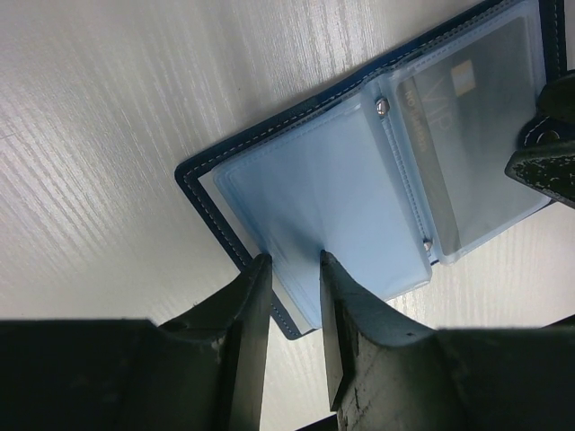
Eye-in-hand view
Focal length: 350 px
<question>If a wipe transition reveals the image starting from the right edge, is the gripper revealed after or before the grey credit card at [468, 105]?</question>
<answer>after</answer>
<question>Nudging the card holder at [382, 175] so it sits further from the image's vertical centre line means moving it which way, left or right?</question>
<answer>right</answer>
